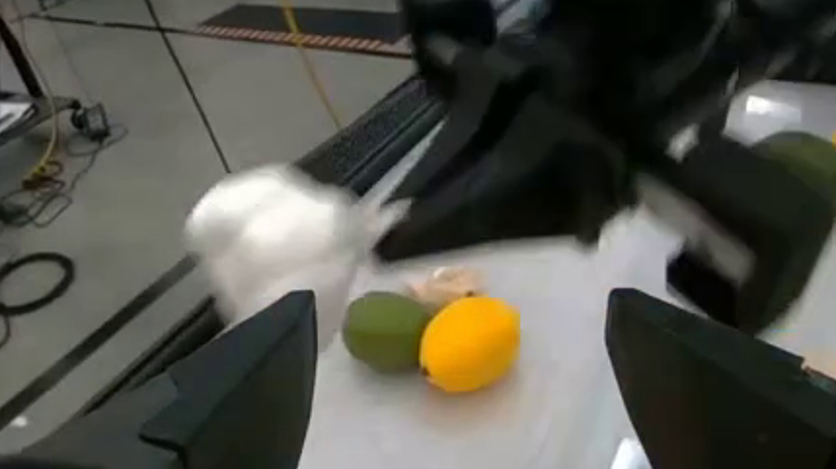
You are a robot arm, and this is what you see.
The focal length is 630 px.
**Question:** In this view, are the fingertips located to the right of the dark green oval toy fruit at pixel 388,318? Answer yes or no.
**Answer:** yes

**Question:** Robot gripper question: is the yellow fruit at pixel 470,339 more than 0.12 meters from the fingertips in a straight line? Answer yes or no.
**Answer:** yes

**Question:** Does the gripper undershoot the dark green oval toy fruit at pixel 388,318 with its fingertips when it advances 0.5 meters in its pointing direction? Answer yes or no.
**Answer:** no

